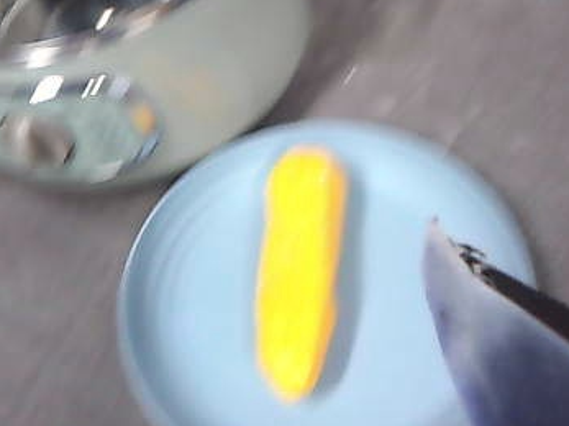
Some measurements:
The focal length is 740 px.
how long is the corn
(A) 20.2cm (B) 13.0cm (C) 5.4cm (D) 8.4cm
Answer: B
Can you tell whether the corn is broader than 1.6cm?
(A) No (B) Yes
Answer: B
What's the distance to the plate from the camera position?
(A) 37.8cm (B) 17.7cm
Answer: A
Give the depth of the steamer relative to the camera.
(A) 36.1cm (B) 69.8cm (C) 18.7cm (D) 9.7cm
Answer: A
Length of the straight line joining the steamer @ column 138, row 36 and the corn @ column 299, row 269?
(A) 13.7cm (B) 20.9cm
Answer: A
